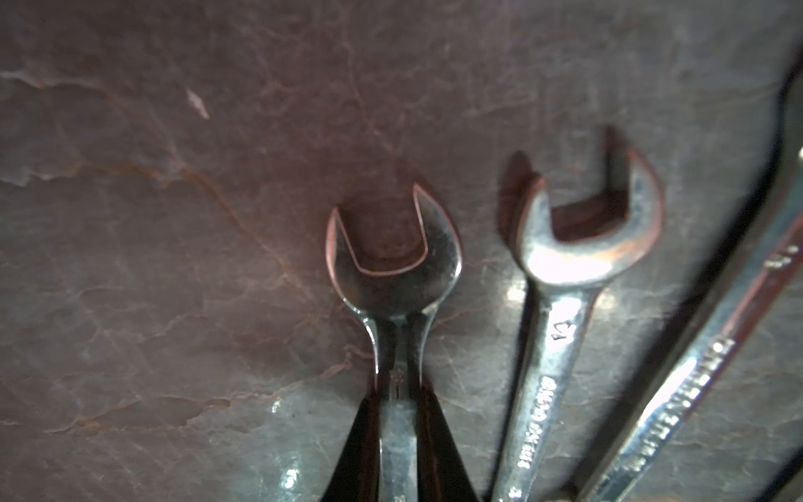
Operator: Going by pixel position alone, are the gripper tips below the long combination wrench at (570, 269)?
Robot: Yes.
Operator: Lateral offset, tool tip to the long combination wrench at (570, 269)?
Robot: 0.039 m to the right.
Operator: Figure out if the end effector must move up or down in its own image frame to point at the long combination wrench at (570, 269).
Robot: The answer is up.
